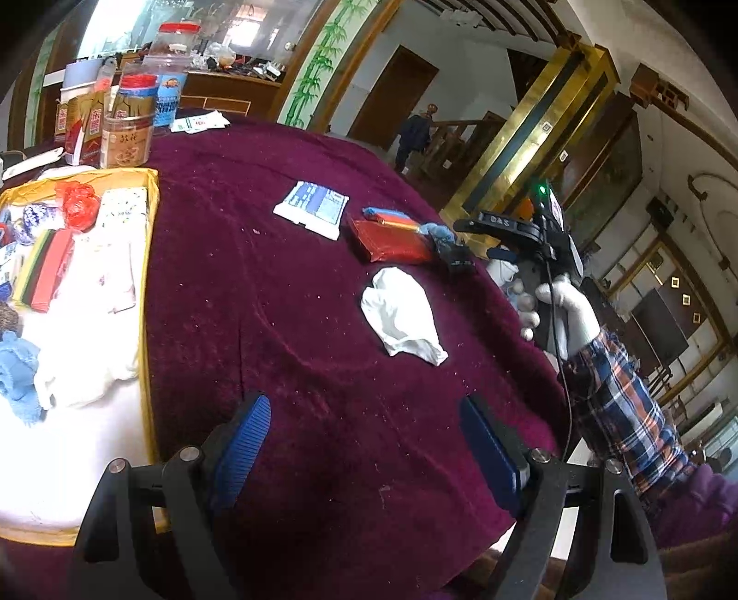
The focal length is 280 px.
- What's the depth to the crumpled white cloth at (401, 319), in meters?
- 0.268 m.
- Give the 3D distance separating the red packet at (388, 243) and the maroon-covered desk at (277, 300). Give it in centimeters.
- 17.7 cm.
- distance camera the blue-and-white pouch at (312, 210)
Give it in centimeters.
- 33.3 cm.
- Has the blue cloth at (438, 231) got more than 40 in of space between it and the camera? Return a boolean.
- False
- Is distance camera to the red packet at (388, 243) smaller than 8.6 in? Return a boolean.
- False
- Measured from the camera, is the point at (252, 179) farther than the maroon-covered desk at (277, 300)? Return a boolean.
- True
